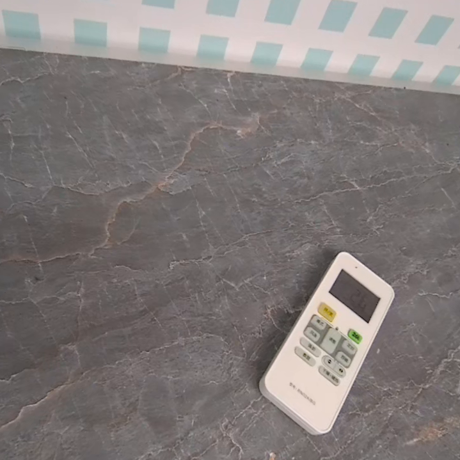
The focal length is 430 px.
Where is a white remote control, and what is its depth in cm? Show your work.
Pixel: (315, 365)
Opposite edges: (295, 323), (362, 363)
Size in pixels = sqrt((362 - 295)^2 + (363 - 323)^2) = 78 px
Physical size ≈ 5.6 cm
Depth = focal length * physical size / size in pixels = 430 * 5.6 / 78 = 30.9 cm
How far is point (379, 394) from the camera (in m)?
0.323
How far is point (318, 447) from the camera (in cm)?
29.6
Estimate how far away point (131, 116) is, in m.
0.366
